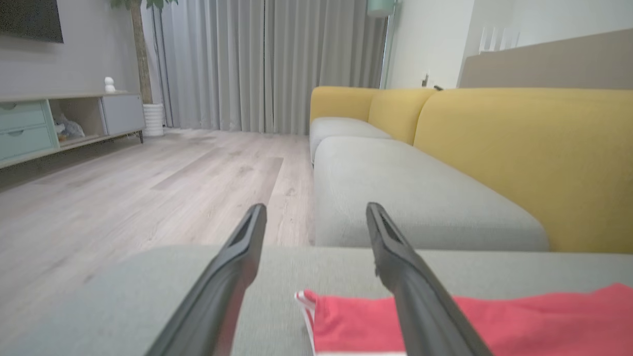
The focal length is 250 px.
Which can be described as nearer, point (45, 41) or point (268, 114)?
point (45, 41)

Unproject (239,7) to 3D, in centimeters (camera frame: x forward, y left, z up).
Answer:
(308.7, 93.1, 206.2)

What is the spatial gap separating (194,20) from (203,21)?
0.11m

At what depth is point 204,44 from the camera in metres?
3.18

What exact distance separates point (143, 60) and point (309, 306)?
324.4cm

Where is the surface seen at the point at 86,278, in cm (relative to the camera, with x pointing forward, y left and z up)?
(76.0, 73.8, -32.4)

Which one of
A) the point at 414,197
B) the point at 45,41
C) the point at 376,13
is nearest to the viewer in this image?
the point at 414,197

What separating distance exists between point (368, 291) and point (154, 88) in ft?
12.78

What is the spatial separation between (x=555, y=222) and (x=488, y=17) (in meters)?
1.47

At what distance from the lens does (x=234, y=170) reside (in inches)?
74.68

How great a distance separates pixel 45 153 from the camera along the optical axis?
1473mm

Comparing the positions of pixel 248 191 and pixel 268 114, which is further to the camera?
pixel 268 114

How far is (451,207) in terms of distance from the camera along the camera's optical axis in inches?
24.74

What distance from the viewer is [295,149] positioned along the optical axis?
104.98 inches

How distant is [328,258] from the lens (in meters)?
0.38

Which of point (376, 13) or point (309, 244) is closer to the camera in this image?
point (309, 244)

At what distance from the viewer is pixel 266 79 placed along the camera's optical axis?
10.974 ft

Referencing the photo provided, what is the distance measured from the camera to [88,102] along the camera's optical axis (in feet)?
6.31

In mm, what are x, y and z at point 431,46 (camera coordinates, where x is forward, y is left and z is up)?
(2046, -916, 1052)

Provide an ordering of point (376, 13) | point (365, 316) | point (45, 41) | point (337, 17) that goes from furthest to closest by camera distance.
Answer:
point (337, 17), point (376, 13), point (45, 41), point (365, 316)

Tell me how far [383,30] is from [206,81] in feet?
7.72

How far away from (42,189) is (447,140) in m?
2.18

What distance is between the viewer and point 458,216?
60.0cm
